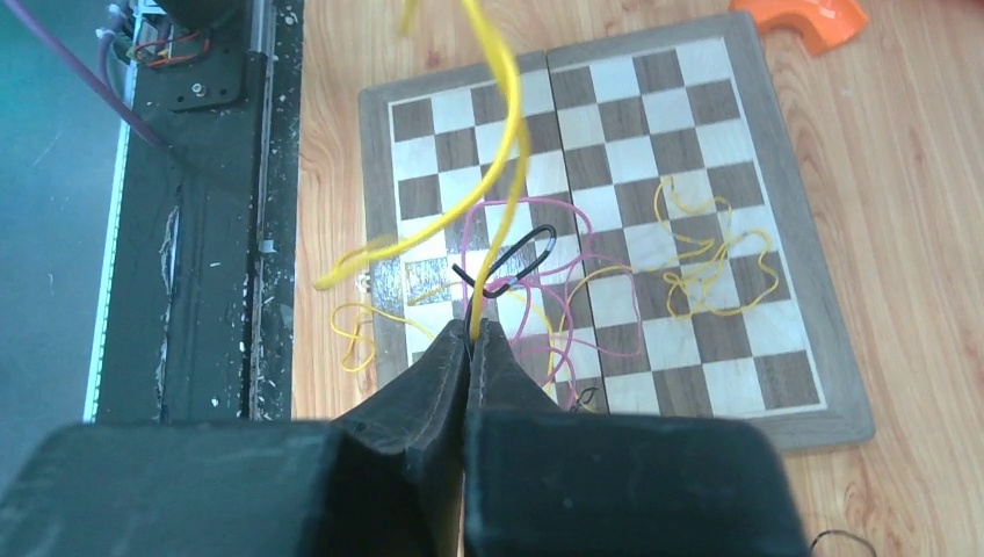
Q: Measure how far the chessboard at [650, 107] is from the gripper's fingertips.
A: 258 millimetres
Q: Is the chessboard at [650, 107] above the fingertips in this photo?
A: yes
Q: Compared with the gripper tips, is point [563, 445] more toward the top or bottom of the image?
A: bottom
